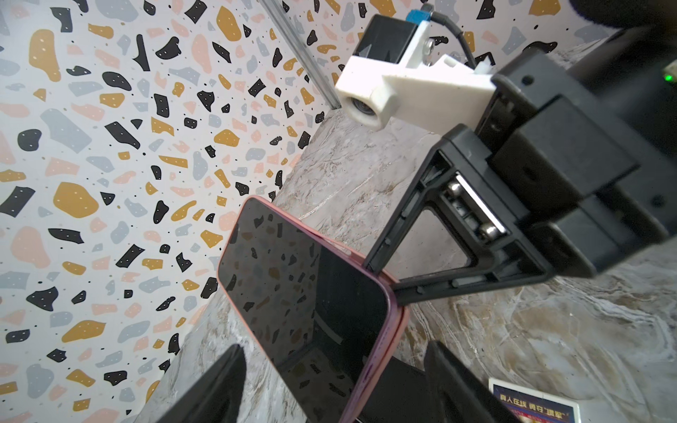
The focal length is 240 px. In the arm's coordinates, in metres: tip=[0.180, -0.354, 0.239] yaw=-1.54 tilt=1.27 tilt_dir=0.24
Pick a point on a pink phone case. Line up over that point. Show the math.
Pink phone case: pixel (393, 328)
Where the gripper would land: (366, 376)
Gap right in the picture ≈ 0.018 m
Gap up in the picture ≈ 0.017 m
Picture right, in the arm's axes = (cos(yaw), sin(yaw)) = (cos(-1.54), sin(-1.54)) = (0.031, -1.000)
Picture up, in the arm's axes = (-sin(yaw), cos(yaw)) = (1.000, 0.031)
Move = gap right × picture right + gap up × picture up = 0.018 × (0.031, -1.000) + 0.017 × (1.000, 0.031) = (0.018, -0.017) m
Goal = tip + move = (0.180, -0.354) + (0.018, -0.017) = (0.198, -0.371) m
Distance to move = √(0.018² + (-0.017)²) = 0.025 m
Lined up to begin with (within 0.02 m)? 0.025 ≥ 0.02, so no
